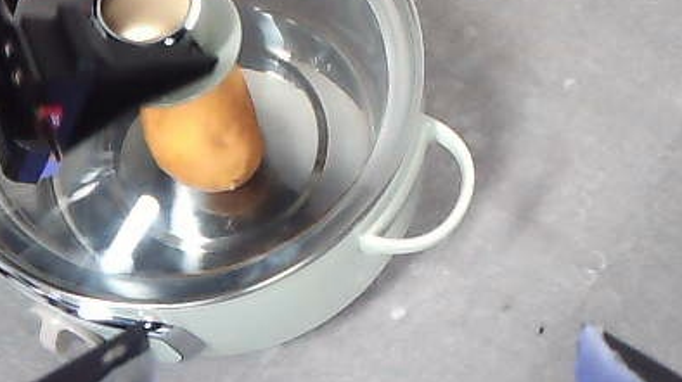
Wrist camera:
If you reflected this image in a mirror held along its side edge, would the reflection show the orange-brown potato seen at (206, 135) to the right or left of the lid seen at (319, 6)?
A: left
B: right
=> B: right
After rotating the image a quarter turn to the right, would the lid seen at (319, 6) sit below or above the orange-brown potato seen at (206, 135)?
A: below
B: above
=> A: below
If a level laser beam moves upward across the image from its bottom, which of the orange-brown potato seen at (206, 135) or the lid seen at (319, 6) does it cross first?
A: the orange-brown potato
B: the lid
=> A: the orange-brown potato
